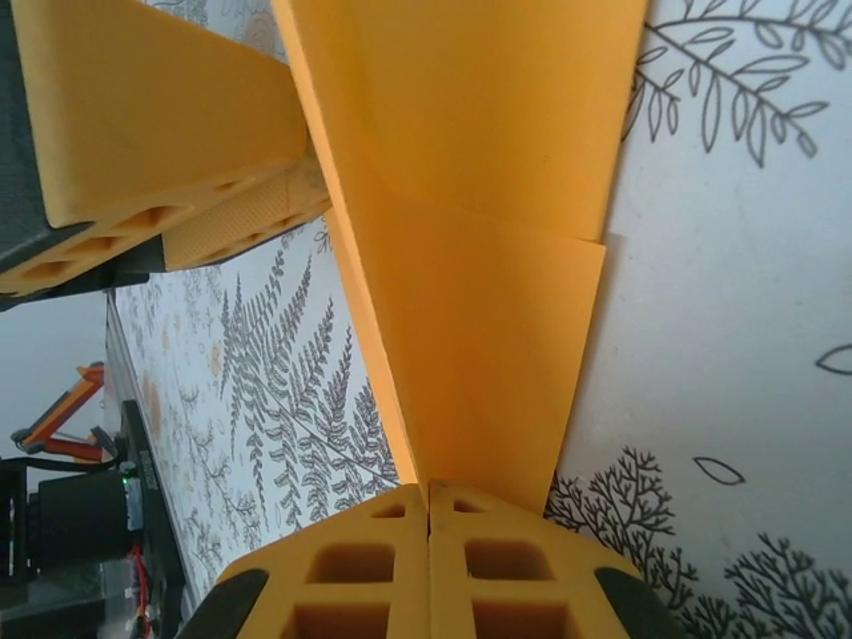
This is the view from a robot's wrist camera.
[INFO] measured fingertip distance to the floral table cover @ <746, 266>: 6.4 cm.
